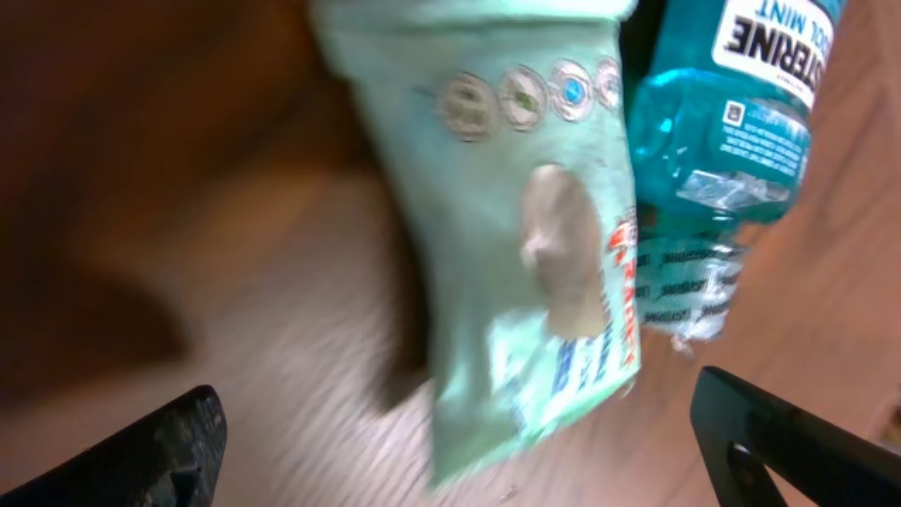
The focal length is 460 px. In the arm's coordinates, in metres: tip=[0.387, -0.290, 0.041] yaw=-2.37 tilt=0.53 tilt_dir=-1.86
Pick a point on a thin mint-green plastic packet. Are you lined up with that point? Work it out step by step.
Thin mint-green plastic packet: at (486, 79)
Spot straight below the gripper: (375, 343)
Offset right in the image ≈ 0.018 m
Offset up in the image ≈ 0.072 m
Image right, in the arm's axes = (cos(yaw), sin(yaw)) = (cos(-2.37), sin(-2.37)) = (-0.717, -0.697)
Image up, in the arm's axes = (-sin(yaw), cos(yaw)) = (0.697, -0.717)
Move = offset right × image right + offset up × image up = 0.018 × (-0.717, -0.697) + 0.072 × (0.697, -0.717) = (0.037, -0.064) m
Goal = tip + move = (0.387, -0.290) + (0.037, -0.064) = (0.424, -0.354) m
Distance to move = √(0.037² + (-0.064)²) = 0.074 m
Lined up (within 0.02 m)? 0.074 ≥ 0.02, so no
